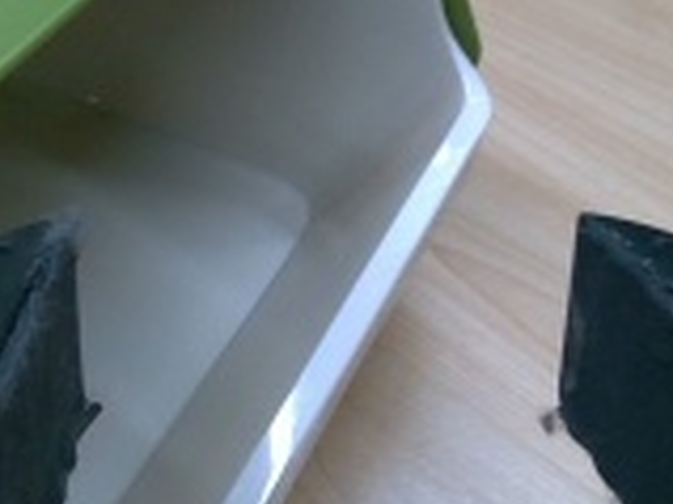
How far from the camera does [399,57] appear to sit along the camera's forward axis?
0.674 feet

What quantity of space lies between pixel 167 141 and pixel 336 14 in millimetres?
79

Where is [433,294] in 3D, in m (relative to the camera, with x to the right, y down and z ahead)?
(0.025, 0.011, 0.246)

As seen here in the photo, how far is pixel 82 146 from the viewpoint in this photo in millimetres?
264

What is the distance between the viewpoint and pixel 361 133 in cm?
22.7

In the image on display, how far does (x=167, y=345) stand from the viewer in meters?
0.224

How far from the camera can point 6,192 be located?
250 mm

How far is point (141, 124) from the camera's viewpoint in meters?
0.270

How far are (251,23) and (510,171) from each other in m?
0.094

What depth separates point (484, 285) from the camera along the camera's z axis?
25.0 cm

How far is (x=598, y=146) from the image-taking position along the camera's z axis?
0.938ft

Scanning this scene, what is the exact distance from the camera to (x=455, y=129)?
0.183 meters

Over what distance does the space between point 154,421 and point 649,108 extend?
0.185 meters

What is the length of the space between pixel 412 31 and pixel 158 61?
83 millimetres

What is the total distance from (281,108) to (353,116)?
0.023 meters

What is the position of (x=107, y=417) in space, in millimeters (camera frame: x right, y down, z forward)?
(-53, 38, 211)

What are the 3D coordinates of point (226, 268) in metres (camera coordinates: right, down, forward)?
(-0.029, 0.004, 0.240)
